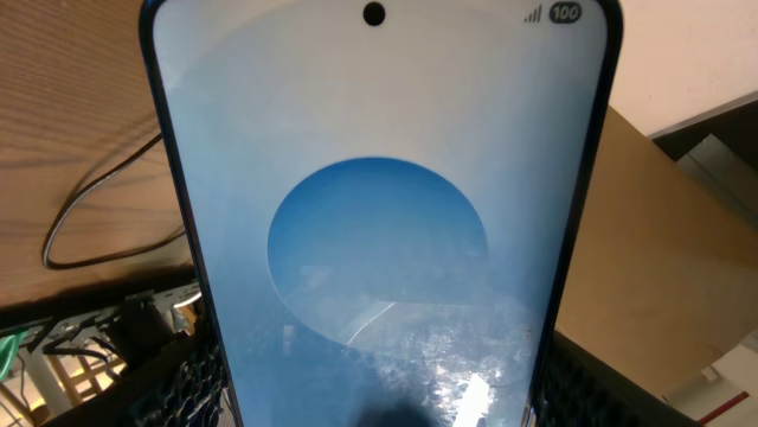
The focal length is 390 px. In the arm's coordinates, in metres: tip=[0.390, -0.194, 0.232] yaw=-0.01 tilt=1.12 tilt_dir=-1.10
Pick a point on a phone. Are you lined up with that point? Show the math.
Phone: pixel (380, 125)
Where the gripper would land if lowered vertically: (377, 350)
Gap right in the image ~ 0.030 m
Gap up in the image ~ 0.037 m
Image right, in the arm's axes = (cos(yaw), sin(yaw)) = (cos(-0.01), sin(-0.01)) = (1.000, -0.010)
Image up, in the arm's axes = (-sin(yaw), cos(yaw)) = (0.010, 1.000)
Move = gap right * image right + gap up * image up = 0.030 * (1.000, -0.010) + 0.037 * (0.010, 1.000) = (0.030, 0.037) m
Target = tip + move = (0.390, -0.194) + (0.030, 0.037) = (0.420, -0.157) m
Distance to move = sqrt(0.030**2 + 0.037**2) = 0.048 m
Lined up (within 0.02 m)? 0.048 >= 0.02, so no
